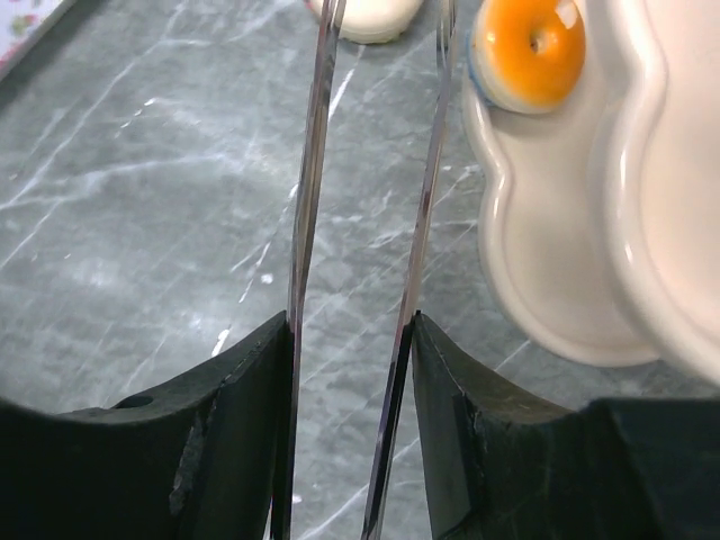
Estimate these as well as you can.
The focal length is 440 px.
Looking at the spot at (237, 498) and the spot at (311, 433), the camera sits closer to the spot at (237, 498).
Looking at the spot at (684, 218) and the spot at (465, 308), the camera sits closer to the spot at (684, 218).
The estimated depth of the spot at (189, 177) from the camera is 10.6 in.
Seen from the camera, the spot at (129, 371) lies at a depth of 10.8 in.
